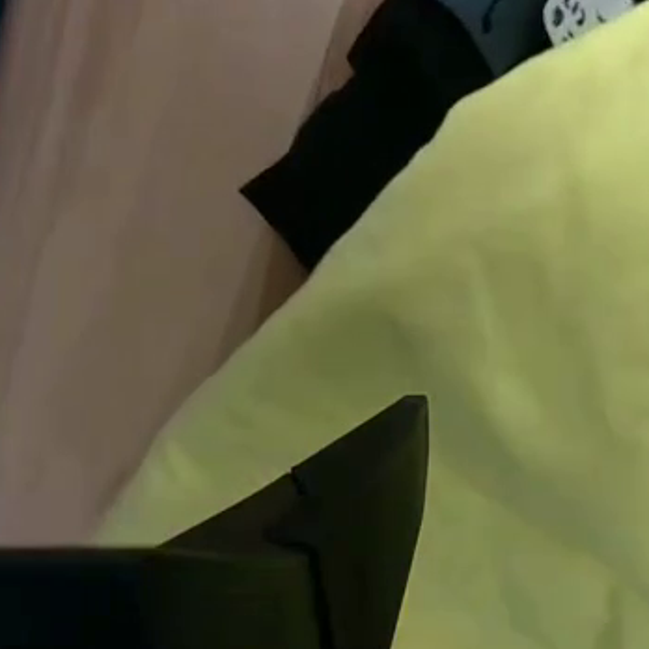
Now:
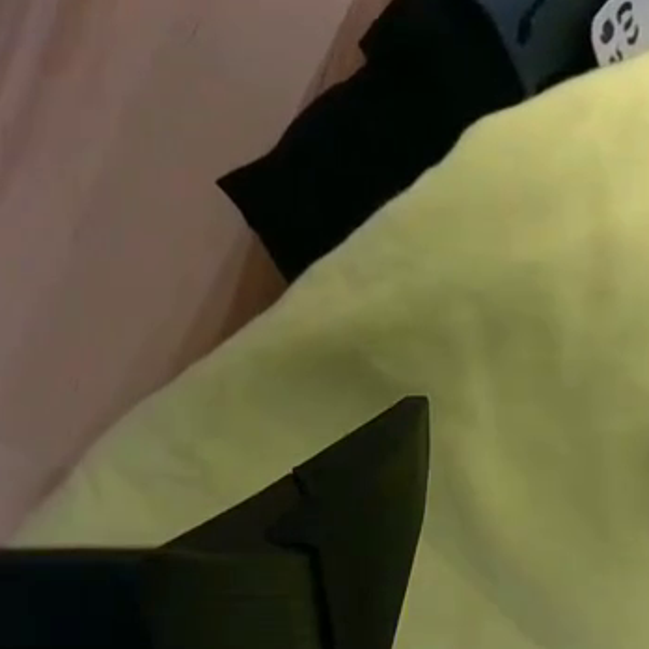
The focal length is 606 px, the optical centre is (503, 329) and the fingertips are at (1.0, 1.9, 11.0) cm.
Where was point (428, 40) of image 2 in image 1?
[408, 45]
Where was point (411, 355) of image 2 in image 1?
[428, 303]
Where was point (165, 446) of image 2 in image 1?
[225, 422]
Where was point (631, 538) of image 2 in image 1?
[635, 440]
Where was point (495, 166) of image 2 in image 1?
[477, 136]
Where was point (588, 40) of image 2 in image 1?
[542, 25]
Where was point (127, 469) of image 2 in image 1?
[194, 448]
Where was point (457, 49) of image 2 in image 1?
[434, 50]
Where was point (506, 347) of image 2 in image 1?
[508, 290]
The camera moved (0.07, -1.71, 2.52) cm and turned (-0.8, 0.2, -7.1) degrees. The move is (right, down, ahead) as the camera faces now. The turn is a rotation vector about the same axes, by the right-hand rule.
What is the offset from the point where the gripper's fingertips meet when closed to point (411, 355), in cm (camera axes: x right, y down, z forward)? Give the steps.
Match in image 1: (428, 303)
Lens distortion: small
Corrected for the turn = (428, 303) rotated by (0.8, -0.2, 7.1) degrees = (430, 285)
Shift in y = 285 − 355 = -70 px
Pixels from centre = 285 − 329 = -44 px
Depth = (focal length × move down − pixels from centre × move ahead) ÷ shift = (606 × (-1.71) − (-44) × 2.52) ÷ (-70) = (-1036.26 − (-110.88)) ÷ (-70) = -925.38 ÷ (-70) = 13.2 cm
Right of the camera = (x − centre x) × depth ÷ focal length = (411 − 503) × 13.2 ÷ 606 = -2.0 cm
Down from the camera = (y − centre y) × depth ÷ focal length = (355 − 329) × 13.2 ÷ 606 = 0.6 cm
Offset = (right, down, depth) − fingertips = (-2.0, 0.6, 13.2) − (1.0, 1.9, 11.0) = (-3.0, -1.3, 2.2) cm
Is that point where the fingertips would close? no
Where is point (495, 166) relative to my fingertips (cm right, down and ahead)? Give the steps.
Match in image 1: (477, 136)
Lens distortion: small
Corrected for the turn = (477, 136) rotated by (0.8, -0.2, 7.1) degrees = (499, 125)
Shift in y = 125 − 166 = -41 px
Pixels from centre = 125 − 329 = -204 px
Depth = (focal length × move down − pixels from centre × move ahead) ÷ shift = (606 × (-1.71) − (-204) × 2.52) ÷ (-41) = (-1036.26 − (-514.08)) ÷ (-41) = -522.18 ÷ (-41) = 12.7 cm
Right of the camera = (x − centre x) × depth ÷ focal length = (495 − 503) × 12.7 ÷ 606 = -0.2 cm
Down from the camera = (y − centre y) × depth ÷ focal length = (166 − 329) × 12.7 ÷ 606 = -3.4 cm
Offset = (right, down, depth) − fingertips = (-0.2, -3.4, 12.7) − (1.0, 1.9, 11.0) = (-1.2, -5.3, 1.7) cm
Is that point where the fingertips would close? no
